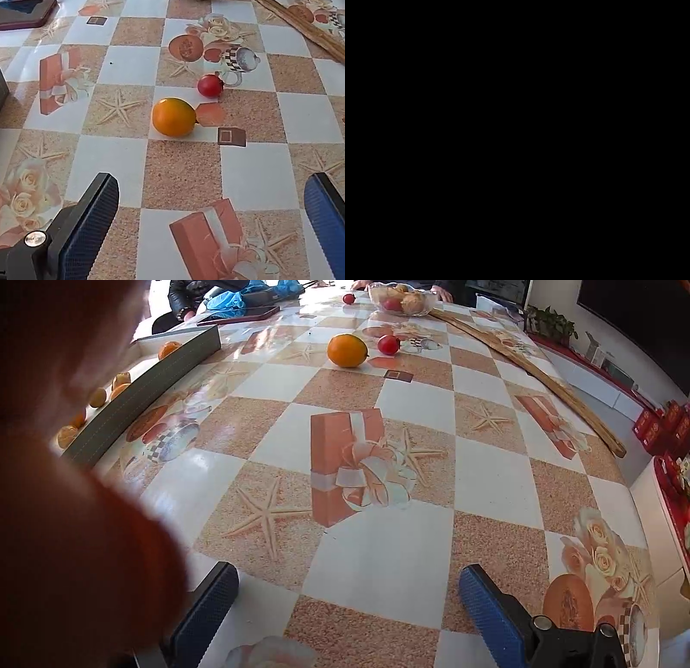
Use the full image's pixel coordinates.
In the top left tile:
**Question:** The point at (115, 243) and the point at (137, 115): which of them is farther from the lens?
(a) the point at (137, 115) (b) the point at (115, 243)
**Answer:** a

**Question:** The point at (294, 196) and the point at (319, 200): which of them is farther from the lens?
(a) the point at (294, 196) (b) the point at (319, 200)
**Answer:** a

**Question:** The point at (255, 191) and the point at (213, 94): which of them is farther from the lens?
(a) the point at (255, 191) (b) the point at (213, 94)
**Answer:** b

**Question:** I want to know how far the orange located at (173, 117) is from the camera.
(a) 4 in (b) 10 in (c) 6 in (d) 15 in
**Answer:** b

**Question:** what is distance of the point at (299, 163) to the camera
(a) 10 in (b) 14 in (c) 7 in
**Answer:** a

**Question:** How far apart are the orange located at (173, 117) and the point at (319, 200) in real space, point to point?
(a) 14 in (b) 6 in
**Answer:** b

